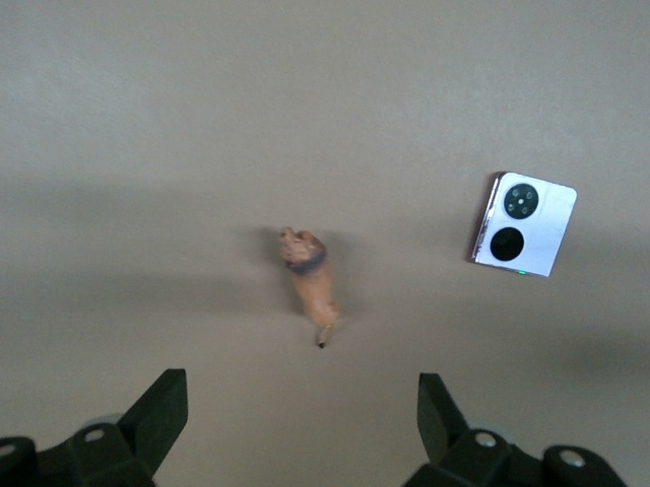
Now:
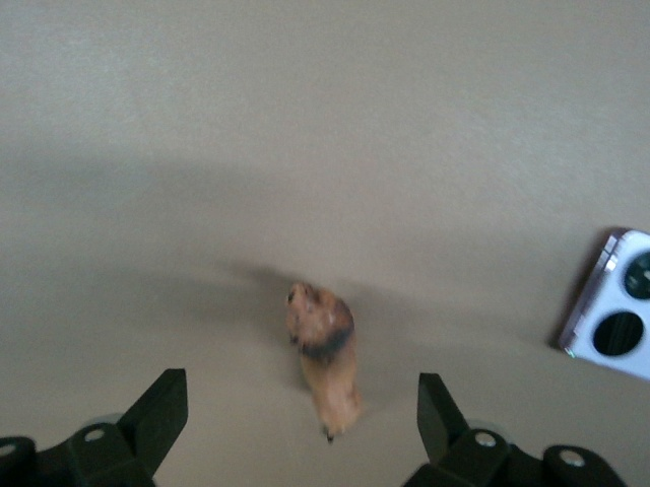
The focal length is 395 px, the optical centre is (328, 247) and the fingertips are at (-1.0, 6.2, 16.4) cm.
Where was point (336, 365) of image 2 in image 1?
[318, 280]
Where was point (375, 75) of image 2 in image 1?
[322, 83]
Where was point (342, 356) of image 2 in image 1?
[321, 274]
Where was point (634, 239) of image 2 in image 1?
[508, 178]
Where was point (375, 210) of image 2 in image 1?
[333, 177]
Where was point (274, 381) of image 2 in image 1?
[276, 309]
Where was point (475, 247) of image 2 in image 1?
[405, 195]
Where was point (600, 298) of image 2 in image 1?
[492, 221]
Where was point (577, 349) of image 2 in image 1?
[481, 257]
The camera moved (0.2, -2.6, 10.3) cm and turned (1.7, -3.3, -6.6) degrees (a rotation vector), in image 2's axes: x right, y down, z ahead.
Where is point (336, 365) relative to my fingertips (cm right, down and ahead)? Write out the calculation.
Match in image 1: (318, 280)
Lens distortion: small
Without the rotation = (318, 280) rotated by (-1.7, 3.3, 6.6) degrees = (336, 292)
Shift in y = 292 - 365 = -73 px
Pixels from centre = 292 - 247 = 45 px
Depth = (focal length * move down - pixels from centre * move ahead) / shift = (395 * (-2.6) - 45 * 10.3) / (-73) = (-1027 - 463.5) / (-73) = -1490.5 / (-73) = 20.4 cm
Right of the camera = (x - centre x) * depth / focal length = (336 - 328) * 20.4 / 395 = 0.4 cm
Down from the camera = (y - centre y) * depth / focal length = (365 - 247) * 20.4 / 395 = 6.1 cm
From the fingertips = (right, down, depth) - fingertips = (0.4, 6.1, 20.4) - (-1.0, 6.2, 16.4) = (1.4, -0.1, 4.0) cm
Is that point where the fingertips would close? no
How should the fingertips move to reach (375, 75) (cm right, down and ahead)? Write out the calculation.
Match in image 1: (322, 83)
Lens distortion: small
Without the rotation = (322, 83) rotated by (-1.7, 3.3, 6.6) degrees = (363, 98)
Shift in y = 98 - 75 = 23 px
Pixels from centre = 98 - 247 = -149 px
Depth = (focal length * move down - pixels from centre * move ahead) / shift = (395 * (-2.6) - (-149) * 10.3) / 23 = (-1027 - (-1534.7)) / 23 = 507.7 / 23 = 22.1 cm
Right of the camera = (x - centre x) * depth / focal length = (375 - 328) * 22.1 / 395 = 2.6 cm
Down from the camera = (y - centre y) * depth / focal length = (75 - 247) * 22.1 / 395 = -9.6 cm
From the fingertips = (right, down, depth) - fingertips = (2.6, -9.6, 22.1) - (-1.0, 6.2, 16.4) = (3.6, -15.8, 5.7) cm
Is that point where the fingertips would close? no
